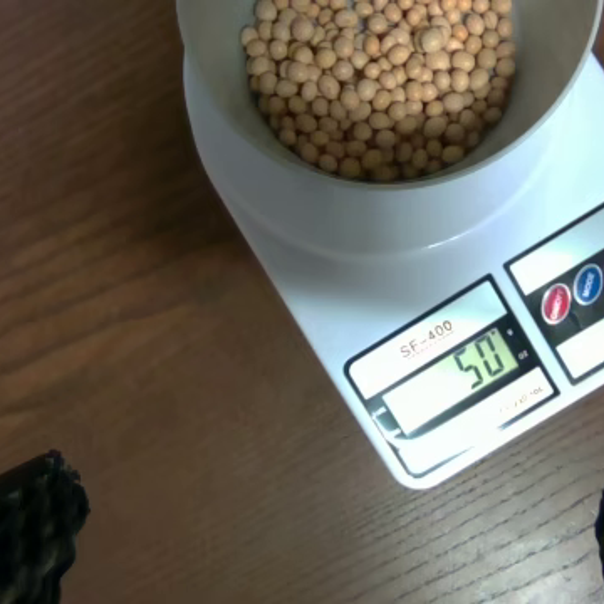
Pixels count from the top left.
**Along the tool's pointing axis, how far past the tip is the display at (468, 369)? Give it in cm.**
The display at (468, 369) is 10.8 cm ahead.

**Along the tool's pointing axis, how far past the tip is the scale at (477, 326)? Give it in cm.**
The scale at (477, 326) is 11.4 cm ahead.

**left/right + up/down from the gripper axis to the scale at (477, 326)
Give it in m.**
In the gripper's own frame, pointing the fingers straight at the scale at (477, 326) calls for a shift of 0.052 m to the right and 0.029 m down.

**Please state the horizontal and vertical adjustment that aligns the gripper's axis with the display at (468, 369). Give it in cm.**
The gripper should go 4.9 cm to the right and 4.4 cm down.

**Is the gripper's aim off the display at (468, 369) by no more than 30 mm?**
no

